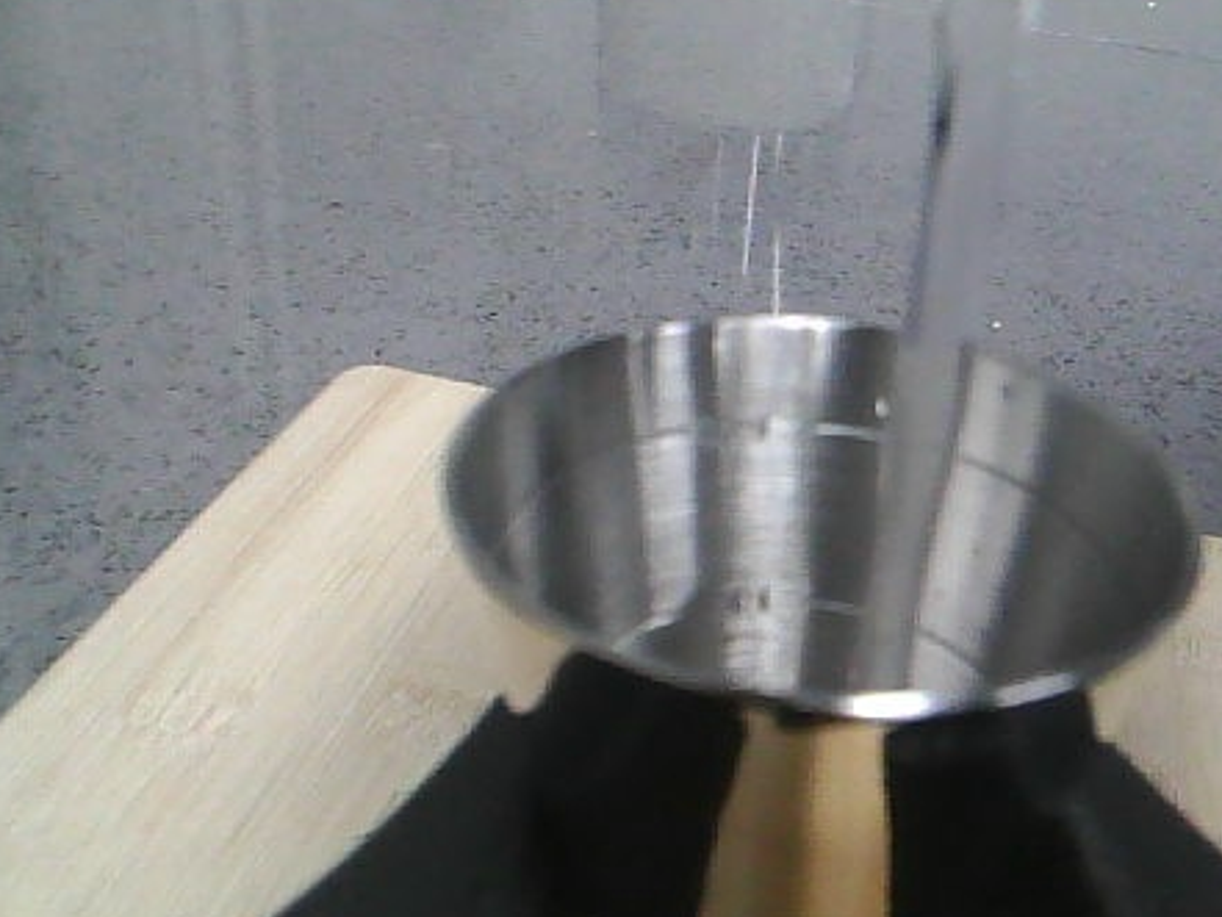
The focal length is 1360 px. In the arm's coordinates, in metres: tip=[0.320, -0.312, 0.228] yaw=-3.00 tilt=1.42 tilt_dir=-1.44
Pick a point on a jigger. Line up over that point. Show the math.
Jigger: pixel (827, 524)
Spot straight below the gripper: (784, 734)
Gap right in the image ≈ 0.002 m
Gap up in the image ≈ 0.003 m
Image right, in the arm's axes = (cos(yaw), sin(yaw)) = (cos(-3.00), sin(-3.00)) = (-0.990, -0.141)
Image up, in the arm's axes = (-sin(yaw), cos(yaw)) = (0.141, -0.990)
Move = gap right * image right + gap up * image up = 0.002 * (-0.990, -0.141) + 0.003 * (0.141, -0.990) = (-0.002, -0.003) m
New position = tip + move = (0.320, -0.312) + (-0.002, -0.003) = (0.318, -0.315) m
Distance to move = sqrt((-0.002)^2 + (-0.003)^2) = 0.004 m
Lined up already (within 0.02 m)? 0.004 < 0.02, so yes
